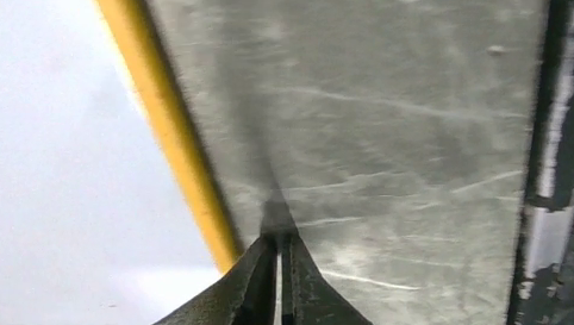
Of the two, pixel 547,177 and pixel 294,304, which one is farther back?
pixel 547,177
Is it pixel 130,286 or pixel 267,4 that's farther from the camera?
pixel 130,286
Please report the distance between the lens and pixel 162,13. [meters] Digits only.
0.098
How far is pixel 415,60 from where the picture was taken? [meters] Digits only.
0.105
Can you tell how far pixel 481,92 is from the camera? [meters] Digits only.
0.111
Based on this photo, what's the distance between pixel 481,92 and pixel 294,304? [meters] Digits only.
0.061
Say how far pixel 162,13 is from pixel 547,177. [meters] Digits only.
0.100
